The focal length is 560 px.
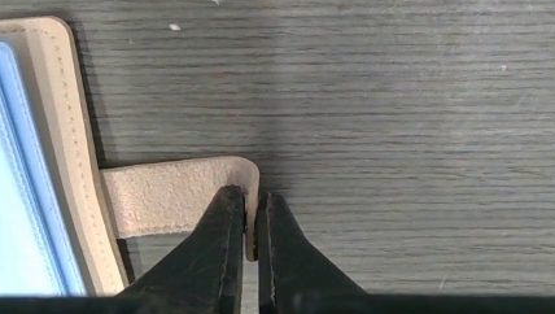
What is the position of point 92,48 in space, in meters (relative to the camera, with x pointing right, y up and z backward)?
(-0.044, 0.026, -0.133)

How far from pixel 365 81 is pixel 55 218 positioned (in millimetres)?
87

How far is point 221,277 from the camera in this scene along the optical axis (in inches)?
3.52

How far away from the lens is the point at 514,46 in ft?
0.436

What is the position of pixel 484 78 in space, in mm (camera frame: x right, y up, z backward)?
(50, 19, -137)

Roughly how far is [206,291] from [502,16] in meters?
0.094

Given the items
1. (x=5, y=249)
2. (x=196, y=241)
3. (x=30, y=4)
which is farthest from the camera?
(x=5, y=249)

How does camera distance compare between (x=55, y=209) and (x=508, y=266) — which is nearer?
(x=55, y=209)

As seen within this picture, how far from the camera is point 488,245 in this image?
16.1cm

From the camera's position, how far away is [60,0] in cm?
12.7

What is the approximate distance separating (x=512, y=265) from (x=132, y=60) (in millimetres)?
120

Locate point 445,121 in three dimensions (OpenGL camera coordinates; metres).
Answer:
(0.042, 0.009, -0.142)

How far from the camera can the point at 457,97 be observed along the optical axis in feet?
0.457

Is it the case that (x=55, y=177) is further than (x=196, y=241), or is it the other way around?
(x=55, y=177)

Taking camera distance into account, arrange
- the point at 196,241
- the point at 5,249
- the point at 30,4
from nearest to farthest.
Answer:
1. the point at 196,241
2. the point at 30,4
3. the point at 5,249

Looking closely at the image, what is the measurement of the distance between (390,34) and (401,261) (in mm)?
67

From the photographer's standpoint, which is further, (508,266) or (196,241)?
(508,266)

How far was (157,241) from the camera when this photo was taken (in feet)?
0.522

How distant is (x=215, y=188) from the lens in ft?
0.490

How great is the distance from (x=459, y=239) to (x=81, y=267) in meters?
0.106

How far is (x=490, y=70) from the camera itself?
0.136 m

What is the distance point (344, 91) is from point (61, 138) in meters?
0.071

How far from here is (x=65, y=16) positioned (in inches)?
5.07
